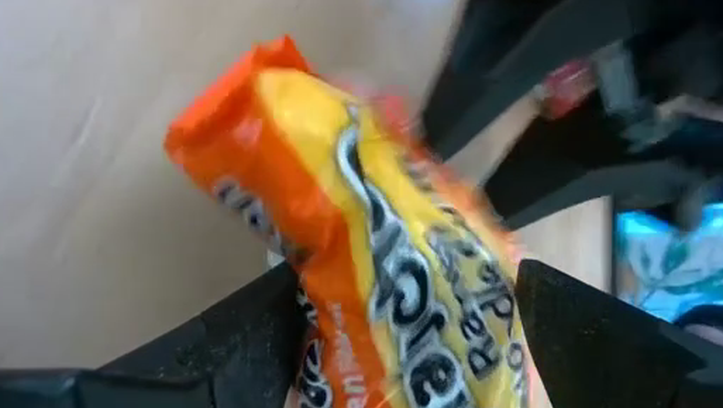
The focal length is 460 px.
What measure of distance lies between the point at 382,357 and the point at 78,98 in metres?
0.079

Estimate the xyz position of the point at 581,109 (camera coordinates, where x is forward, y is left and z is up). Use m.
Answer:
(0.175, -0.086, 0.037)

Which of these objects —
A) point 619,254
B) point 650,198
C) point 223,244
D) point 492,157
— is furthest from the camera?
point 619,254

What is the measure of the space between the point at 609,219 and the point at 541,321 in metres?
0.328

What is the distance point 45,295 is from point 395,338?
64 millimetres

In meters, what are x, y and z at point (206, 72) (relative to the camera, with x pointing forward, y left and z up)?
(0.113, 0.038, 0.033)

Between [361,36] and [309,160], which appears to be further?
[361,36]

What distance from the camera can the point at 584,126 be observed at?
0.560 ft

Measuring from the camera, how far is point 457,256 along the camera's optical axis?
0.099m

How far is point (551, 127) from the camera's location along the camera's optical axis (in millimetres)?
176

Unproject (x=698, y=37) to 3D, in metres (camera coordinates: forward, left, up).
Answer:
(0.139, -0.106, 0.052)

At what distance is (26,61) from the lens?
0.085 m

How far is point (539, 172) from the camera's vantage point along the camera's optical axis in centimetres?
16.4

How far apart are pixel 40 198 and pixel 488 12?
126mm

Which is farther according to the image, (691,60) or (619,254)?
(619,254)

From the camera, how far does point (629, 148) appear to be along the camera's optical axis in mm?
161

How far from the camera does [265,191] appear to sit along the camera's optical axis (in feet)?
0.300

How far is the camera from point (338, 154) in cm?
9.1

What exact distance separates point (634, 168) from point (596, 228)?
202 mm

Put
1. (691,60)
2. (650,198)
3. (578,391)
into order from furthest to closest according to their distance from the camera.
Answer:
(650,198) > (691,60) > (578,391)

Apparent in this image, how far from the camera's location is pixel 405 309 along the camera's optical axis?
89 mm

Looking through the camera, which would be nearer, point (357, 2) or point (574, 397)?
point (574, 397)

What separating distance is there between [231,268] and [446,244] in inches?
2.03
